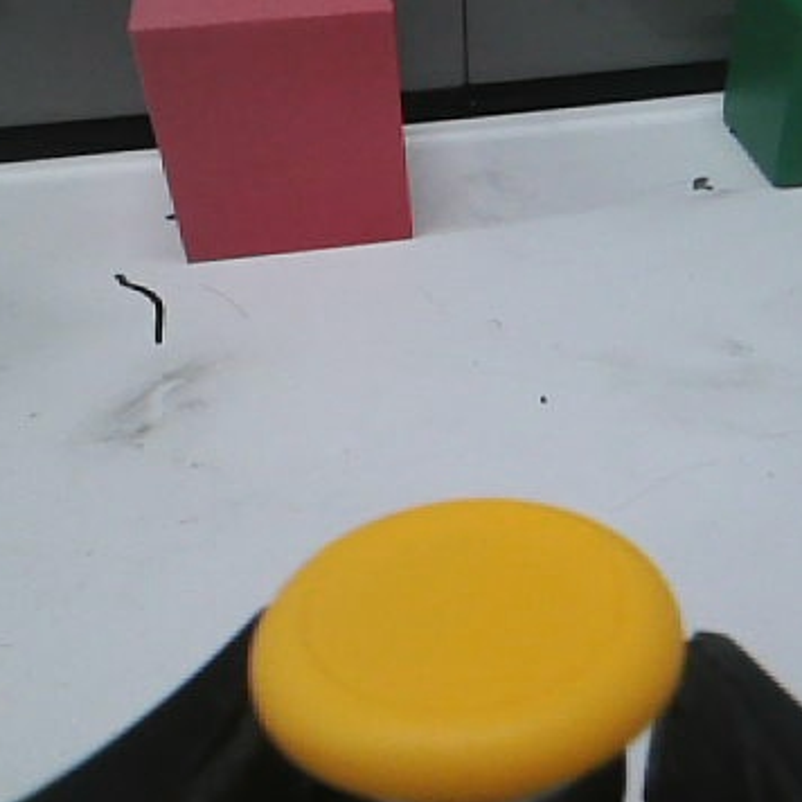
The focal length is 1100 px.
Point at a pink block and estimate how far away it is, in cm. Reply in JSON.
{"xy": [266, 61], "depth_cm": 25.7}
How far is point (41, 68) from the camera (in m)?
0.323
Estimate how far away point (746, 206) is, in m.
0.305
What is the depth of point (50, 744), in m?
0.177
